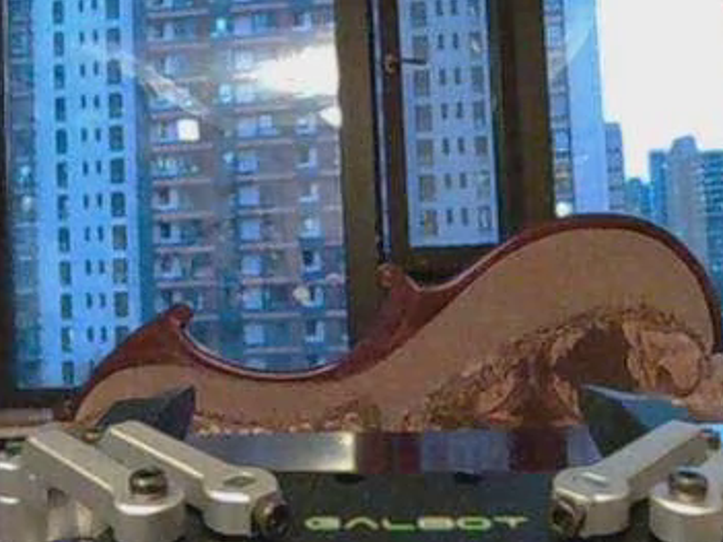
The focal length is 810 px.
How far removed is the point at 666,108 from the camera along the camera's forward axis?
2.68m

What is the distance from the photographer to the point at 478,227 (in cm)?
271.1

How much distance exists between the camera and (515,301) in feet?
6.39

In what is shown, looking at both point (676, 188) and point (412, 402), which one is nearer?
point (412, 402)

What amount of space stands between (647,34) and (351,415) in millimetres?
1696

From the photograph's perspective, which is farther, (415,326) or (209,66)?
(209,66)

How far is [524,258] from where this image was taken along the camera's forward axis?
1.97 meters

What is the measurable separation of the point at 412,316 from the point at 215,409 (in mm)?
529

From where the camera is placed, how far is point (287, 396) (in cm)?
198.1

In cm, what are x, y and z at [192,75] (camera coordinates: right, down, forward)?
(-59.3, -69.4, 280.7)

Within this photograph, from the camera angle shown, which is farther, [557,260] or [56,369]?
[56,369]

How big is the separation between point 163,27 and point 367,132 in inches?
32.26

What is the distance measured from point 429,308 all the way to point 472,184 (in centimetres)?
80.5

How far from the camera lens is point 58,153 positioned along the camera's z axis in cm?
284.7

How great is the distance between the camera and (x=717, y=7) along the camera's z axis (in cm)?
265.2

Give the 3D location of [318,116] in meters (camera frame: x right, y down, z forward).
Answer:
(-0.147, -0.542, 2.788)

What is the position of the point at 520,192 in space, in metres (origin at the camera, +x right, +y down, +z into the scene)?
(0.533, -0.266, 2.698)

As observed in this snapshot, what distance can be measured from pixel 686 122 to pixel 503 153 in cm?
61.7

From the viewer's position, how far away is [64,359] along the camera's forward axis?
288.5 centimetres

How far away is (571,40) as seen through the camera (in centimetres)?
268.4

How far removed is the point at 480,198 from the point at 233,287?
0.91 m
